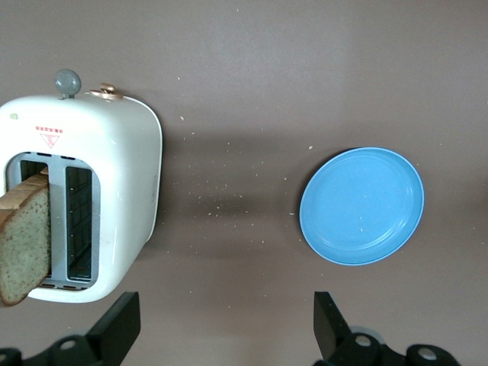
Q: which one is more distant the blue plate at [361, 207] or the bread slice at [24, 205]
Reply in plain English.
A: In terms of distance to the camera, between the blue plate at [361, 207] and the bread slice at [24, 205] the larger belongs to the blue plate.
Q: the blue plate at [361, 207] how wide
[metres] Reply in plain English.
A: The span of the blue plate at [361, 207] from edge to edge is 0.196 m.
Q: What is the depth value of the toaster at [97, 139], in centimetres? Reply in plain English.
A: The toaster at [97, 139] sits 27.5 cm from the camera.
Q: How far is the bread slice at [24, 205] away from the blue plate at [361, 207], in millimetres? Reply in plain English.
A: The straight-line distance between the bread slice at [24, 205] and the blue plate at [361, 207] is 443 mm.
